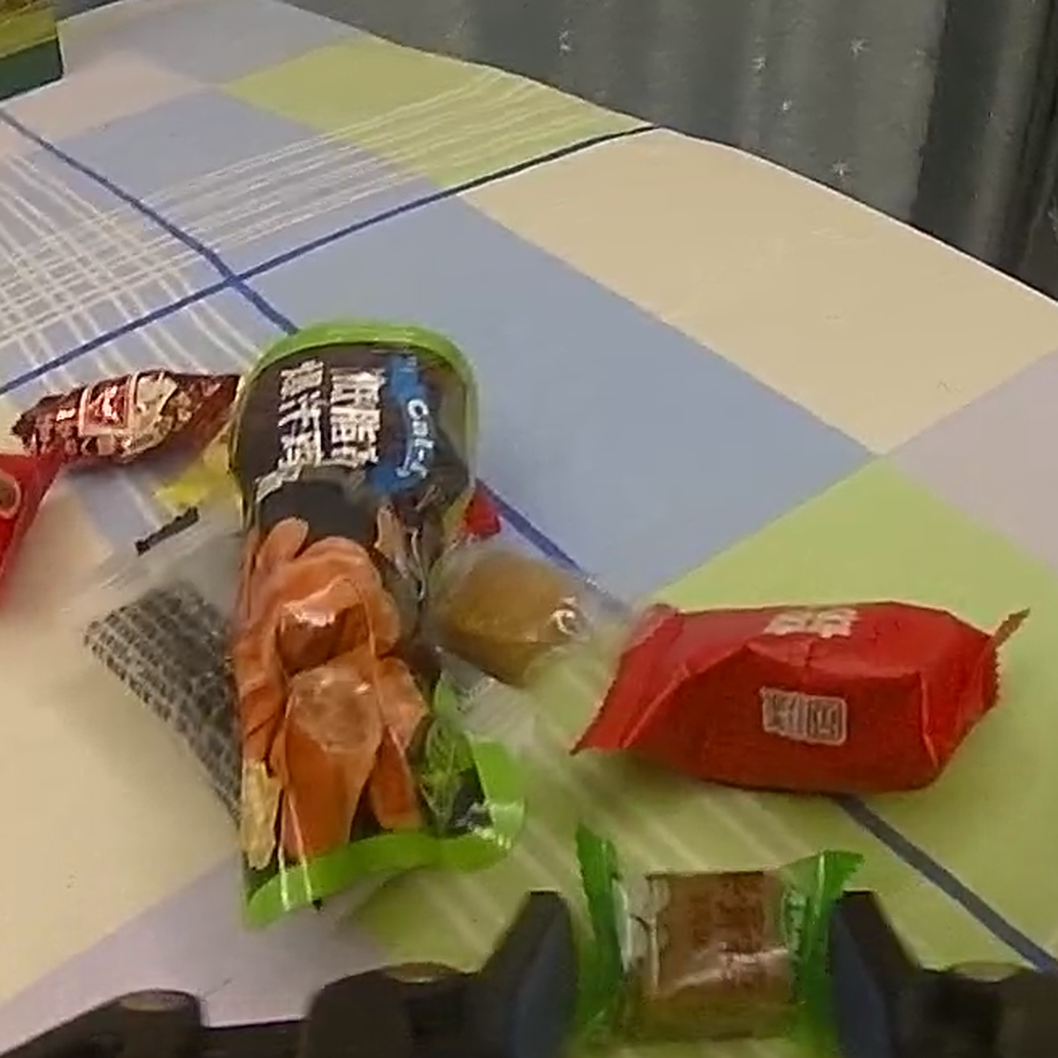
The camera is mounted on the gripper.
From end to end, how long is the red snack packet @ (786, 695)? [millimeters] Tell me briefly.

The physical length of the red snack packet @ (786, 695) comes to roughly 62 millimeters.

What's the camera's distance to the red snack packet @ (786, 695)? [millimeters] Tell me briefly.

Seen from the camera, the red snack packet @ (786, 695) lies at a depth of 182 millimeters.

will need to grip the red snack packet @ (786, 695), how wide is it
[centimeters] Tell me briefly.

In reality, the red snack packet @ (786, 695) is 2.9 centimeters wide.

